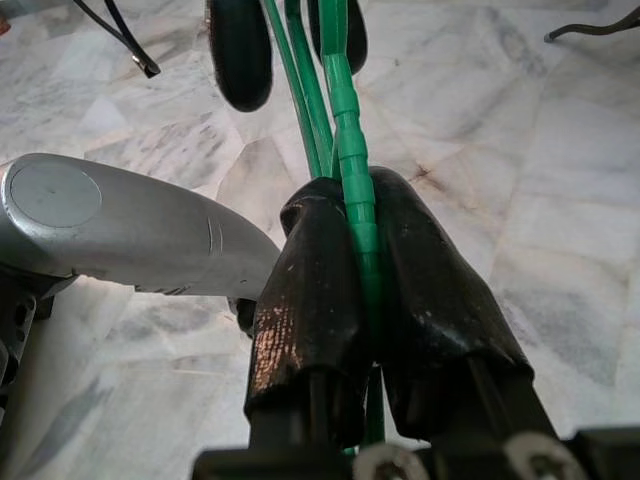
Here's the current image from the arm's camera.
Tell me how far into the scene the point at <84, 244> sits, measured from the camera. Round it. 26cm.
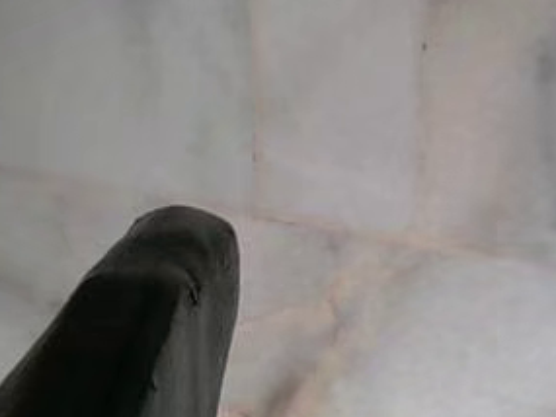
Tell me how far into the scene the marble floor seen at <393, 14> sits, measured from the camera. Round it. 63cm.
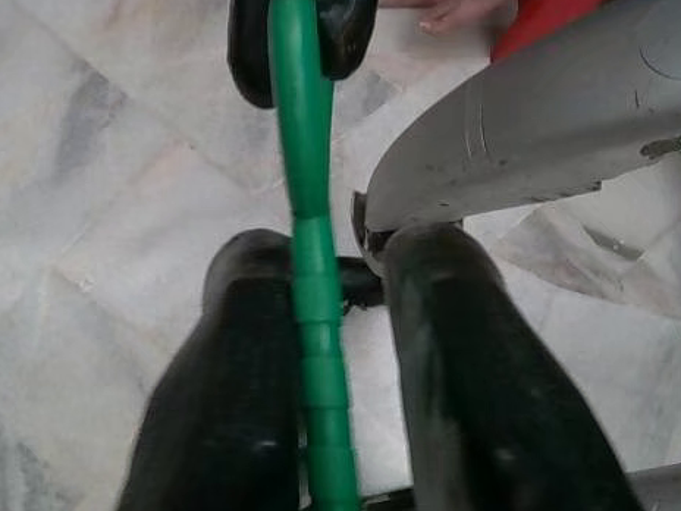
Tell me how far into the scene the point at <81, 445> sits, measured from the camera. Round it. 78cm.
